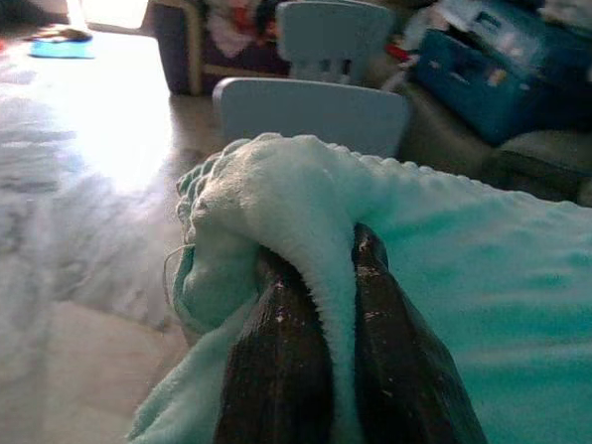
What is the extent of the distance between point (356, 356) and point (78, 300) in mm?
1174

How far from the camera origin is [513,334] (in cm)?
9.7

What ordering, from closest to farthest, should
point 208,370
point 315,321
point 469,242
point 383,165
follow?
point 315,321, point 208,370, point 469,242, point 383,165

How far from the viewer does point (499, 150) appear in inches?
38.55

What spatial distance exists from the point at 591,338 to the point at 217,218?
96 mm

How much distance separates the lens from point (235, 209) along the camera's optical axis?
90 mm

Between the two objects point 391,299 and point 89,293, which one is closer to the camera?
point 391,299

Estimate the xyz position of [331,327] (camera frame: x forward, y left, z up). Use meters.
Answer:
(0.065, -0.006, -0.017)

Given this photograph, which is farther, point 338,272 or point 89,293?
point 89,293

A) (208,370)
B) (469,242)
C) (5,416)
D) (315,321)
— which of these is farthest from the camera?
(5,416)

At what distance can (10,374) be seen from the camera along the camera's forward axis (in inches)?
35.44

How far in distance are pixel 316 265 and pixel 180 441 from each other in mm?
43

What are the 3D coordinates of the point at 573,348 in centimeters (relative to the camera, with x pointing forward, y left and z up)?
(9.4, -6.5, -3.0)

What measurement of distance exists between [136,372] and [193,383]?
0.972 m

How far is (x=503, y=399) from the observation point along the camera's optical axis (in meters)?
0.085

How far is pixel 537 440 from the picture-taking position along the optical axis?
0.079 metres

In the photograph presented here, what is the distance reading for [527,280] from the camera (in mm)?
112

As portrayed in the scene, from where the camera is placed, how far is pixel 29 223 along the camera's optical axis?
1258mm

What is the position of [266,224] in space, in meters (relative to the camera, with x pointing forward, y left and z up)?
(0.079, 0.006, -0.001)

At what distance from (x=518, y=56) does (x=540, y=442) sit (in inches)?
45.45

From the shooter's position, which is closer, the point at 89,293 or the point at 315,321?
the point at 315,321

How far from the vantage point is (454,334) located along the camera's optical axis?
0.328ft

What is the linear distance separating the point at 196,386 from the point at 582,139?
1.079 meters
